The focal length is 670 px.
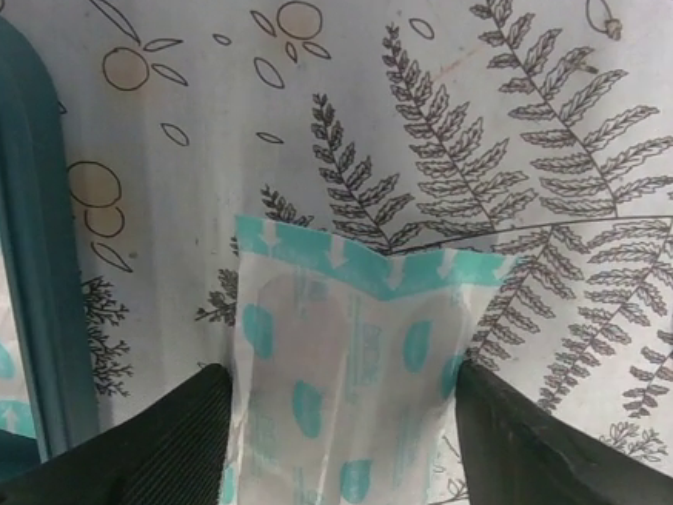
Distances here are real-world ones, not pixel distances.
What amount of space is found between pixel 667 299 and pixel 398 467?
0.223 feet

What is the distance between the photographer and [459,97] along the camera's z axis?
0.417ft

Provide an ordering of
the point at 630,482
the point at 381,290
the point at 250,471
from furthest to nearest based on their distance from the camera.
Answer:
the point at 250,471, the point at 381,290, the point at 630,482

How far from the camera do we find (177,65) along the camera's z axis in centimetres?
12.7

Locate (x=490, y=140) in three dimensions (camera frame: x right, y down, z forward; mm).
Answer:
(30, -21, 130)

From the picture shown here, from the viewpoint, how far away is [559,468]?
86mm

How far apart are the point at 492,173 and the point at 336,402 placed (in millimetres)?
54

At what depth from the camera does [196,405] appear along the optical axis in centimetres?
11.8

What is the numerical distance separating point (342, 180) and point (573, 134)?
0.04 m

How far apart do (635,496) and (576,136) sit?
0.247 feet

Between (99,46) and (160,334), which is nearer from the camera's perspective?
(99,46)

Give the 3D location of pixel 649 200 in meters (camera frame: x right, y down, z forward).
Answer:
(0.063, -0.010, 0.133)

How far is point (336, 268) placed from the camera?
0.405 ft

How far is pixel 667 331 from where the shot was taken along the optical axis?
14.4 cm

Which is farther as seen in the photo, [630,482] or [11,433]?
[11,433]

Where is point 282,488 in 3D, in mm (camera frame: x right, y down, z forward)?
(-11, 51, 140)

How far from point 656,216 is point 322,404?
77 millimetres

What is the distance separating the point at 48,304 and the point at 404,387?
0.230 ft

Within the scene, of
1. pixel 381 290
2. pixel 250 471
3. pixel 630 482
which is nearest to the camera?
pixel 630 482

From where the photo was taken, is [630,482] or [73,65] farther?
[73,65]

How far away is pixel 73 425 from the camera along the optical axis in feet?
0.45

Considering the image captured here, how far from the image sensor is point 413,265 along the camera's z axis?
0.12m

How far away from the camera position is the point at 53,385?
0.424 ft
